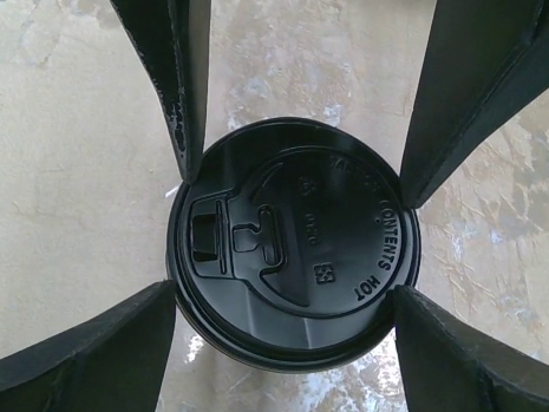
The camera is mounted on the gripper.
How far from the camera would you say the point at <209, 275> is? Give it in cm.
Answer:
14.6 cm
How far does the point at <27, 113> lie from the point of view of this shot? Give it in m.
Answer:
0.288 m
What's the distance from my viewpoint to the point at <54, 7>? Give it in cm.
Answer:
31.4 cm
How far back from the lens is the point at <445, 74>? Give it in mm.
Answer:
132 mm
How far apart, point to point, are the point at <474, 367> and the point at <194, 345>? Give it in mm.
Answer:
193 mm
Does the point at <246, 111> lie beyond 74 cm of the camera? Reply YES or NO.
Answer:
NO
